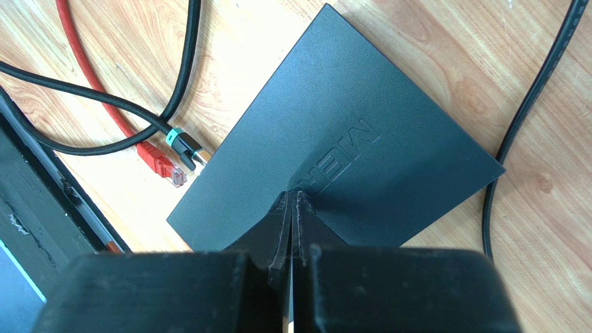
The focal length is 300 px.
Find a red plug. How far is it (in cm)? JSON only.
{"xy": [163, 167], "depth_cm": 20.0}
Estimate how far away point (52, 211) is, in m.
0.28
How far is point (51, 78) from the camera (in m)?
0.23
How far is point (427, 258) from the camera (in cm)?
3.3
